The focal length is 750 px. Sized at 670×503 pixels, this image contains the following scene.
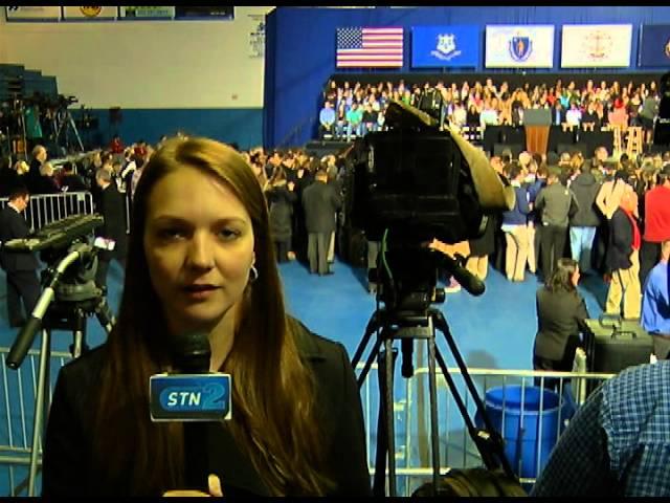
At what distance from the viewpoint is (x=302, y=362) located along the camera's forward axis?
5.22 feet

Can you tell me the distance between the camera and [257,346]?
1529mm

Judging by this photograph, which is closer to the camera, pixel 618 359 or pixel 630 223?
pixel 618 359

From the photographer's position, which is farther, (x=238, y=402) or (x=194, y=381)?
(x=238, y=402)

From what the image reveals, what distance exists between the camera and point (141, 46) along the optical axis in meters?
21.2

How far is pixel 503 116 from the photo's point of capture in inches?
749

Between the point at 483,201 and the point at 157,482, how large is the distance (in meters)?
1.43

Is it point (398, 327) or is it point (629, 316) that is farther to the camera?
point (629, 316)

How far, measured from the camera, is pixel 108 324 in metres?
2.43

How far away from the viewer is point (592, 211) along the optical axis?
377 inches

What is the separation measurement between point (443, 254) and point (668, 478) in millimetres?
1495

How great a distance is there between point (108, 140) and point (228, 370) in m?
21.2

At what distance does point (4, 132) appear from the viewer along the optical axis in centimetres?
1727

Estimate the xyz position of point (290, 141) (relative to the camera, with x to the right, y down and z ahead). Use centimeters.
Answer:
(-128, -314, 2159)

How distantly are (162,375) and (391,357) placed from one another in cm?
144

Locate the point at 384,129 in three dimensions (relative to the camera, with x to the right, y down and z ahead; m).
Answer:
(0.16, -0.40, 2.47)

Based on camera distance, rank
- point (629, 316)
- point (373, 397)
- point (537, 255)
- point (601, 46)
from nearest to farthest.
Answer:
1. point (373, 397)
2. point (629, 316)
3. point (537, 255)
4. point (601, 46)

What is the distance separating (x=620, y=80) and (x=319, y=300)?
45.7ft

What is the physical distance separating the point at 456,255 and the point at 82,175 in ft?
41.6

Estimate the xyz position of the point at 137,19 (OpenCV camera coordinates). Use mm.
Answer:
(-5532, -6500, 21078)

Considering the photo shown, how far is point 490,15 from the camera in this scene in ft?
66.6

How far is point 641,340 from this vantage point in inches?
147

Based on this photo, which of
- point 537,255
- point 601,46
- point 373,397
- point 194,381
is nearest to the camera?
point 194,381
